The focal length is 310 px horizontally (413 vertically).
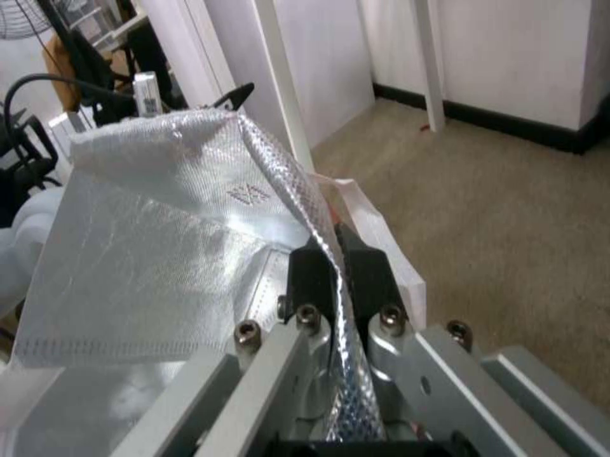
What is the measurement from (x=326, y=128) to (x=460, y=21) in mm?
659

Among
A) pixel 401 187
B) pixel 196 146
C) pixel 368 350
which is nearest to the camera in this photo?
pixel 368 350

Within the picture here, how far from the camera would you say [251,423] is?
0.063 m

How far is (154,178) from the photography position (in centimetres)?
16.9

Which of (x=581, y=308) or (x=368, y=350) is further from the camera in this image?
(x=581, y=308)

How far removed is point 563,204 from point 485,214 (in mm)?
164

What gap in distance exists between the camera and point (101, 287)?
0.193 meters

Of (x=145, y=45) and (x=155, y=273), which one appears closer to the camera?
(x=155, y=273)

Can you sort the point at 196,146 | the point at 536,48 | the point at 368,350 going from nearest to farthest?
the point at 368,350, the point at 196,146, the point at 536,48

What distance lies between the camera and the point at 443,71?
110.2 cm

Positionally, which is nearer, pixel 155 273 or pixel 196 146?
pixel 196 146

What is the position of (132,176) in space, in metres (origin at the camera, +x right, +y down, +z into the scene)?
(-0.097, -0.022, 0.170)

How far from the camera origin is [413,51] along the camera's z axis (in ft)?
3.933

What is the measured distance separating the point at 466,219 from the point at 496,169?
0.605ft

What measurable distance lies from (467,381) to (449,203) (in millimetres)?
901

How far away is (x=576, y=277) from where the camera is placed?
61.4 cm

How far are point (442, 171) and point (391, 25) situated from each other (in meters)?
0.553

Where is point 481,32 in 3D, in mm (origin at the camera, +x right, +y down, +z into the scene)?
(521, -443, 909)

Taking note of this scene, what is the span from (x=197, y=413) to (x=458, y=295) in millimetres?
719

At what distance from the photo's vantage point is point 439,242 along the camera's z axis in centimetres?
81.3

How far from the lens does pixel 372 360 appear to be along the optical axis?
0.096 m

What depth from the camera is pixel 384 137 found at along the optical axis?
1.268 meters

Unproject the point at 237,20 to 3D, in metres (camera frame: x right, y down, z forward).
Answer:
(-0.272, -0.623, 1.214)
